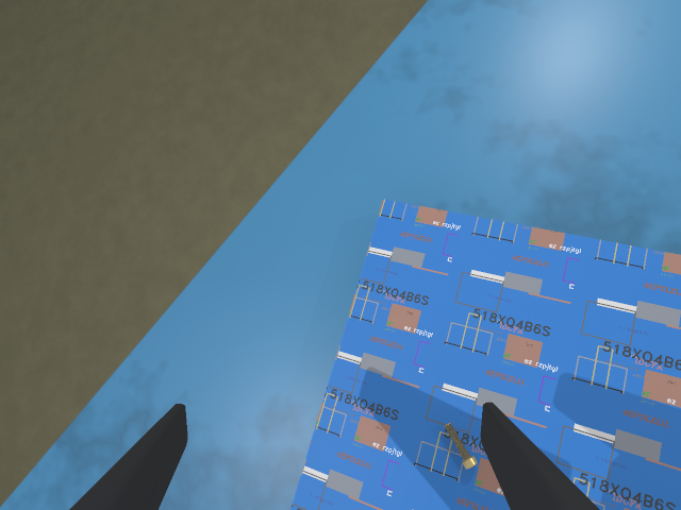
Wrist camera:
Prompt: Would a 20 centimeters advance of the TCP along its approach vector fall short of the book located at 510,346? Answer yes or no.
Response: No

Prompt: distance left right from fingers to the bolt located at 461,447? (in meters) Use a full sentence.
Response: Centering the tool tip on the bolt located at 461,447 calls for a sideways translation of 0.058 meters to the right.

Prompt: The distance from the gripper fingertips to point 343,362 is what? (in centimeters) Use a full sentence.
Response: The distance from the fingertips to point 343,362 is 9.4 centimeters.

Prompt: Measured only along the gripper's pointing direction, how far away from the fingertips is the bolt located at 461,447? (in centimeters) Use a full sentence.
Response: Moving straight along its axis, the tool tip reaches the level of the bolt located at 461,447 after 5.4 centimeters.

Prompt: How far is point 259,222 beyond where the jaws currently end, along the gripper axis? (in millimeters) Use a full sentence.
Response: Moving straight along its axis, the tool tip reaches the level of point 259,222 after 167 millimeters.

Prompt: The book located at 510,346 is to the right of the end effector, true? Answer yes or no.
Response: Yes

